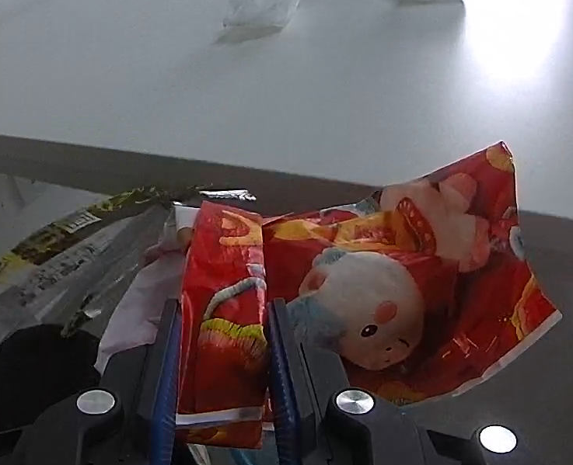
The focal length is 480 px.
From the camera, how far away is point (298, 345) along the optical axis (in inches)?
4.13

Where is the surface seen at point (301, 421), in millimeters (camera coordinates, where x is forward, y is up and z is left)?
(81, -34, -3)

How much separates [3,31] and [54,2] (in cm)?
14.0

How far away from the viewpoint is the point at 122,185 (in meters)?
0.313

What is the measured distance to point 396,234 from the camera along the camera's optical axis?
0.157 meters

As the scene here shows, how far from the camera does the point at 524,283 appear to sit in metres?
0.138

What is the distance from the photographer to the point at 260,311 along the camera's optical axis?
0.403 feet

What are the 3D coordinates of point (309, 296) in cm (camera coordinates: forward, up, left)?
(14.3, -1.9, -0.7)

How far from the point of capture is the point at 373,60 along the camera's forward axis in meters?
0.357

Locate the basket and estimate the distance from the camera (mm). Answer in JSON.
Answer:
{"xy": [260, 464], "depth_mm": 694}

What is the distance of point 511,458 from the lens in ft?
0.223

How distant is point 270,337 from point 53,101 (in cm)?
34.9

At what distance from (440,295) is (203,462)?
81.6cm

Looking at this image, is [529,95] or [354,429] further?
[529,95]

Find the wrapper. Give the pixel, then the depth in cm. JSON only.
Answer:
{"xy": [70, 266], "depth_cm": 23.8}

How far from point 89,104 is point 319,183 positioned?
0.215m

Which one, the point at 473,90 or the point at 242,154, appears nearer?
the point at 242,154

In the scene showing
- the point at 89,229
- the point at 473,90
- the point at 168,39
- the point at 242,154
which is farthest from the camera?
the point at 168,39

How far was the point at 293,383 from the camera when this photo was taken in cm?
9.1
